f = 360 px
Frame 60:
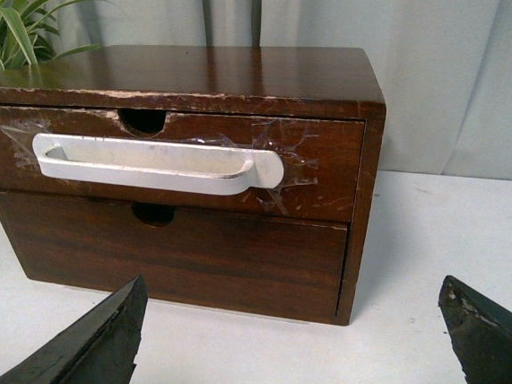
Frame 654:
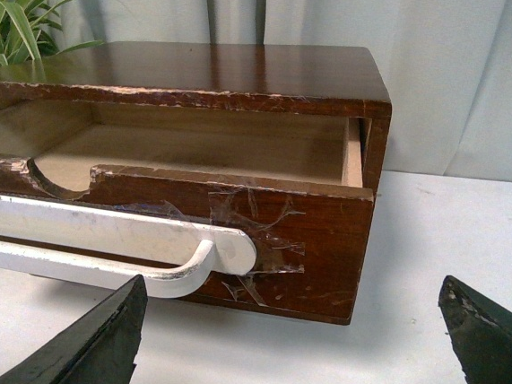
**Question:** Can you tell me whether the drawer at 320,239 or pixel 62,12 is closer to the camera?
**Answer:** the drawer at 320,239

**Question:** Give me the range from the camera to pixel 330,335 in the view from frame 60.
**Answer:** 325 mm

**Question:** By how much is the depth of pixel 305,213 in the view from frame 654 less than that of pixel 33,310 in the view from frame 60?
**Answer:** 195 mm

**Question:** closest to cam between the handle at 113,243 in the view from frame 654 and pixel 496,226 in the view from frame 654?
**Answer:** the handle at 113,243 in the view from frame 654

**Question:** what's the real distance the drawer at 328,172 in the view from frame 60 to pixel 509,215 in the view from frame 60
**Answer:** 391 mm

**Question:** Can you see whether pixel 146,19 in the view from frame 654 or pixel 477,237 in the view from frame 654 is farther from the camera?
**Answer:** pixel 146,19 in the view from frame 654

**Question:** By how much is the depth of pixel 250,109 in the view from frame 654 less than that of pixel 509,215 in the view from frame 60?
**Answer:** 247 mm

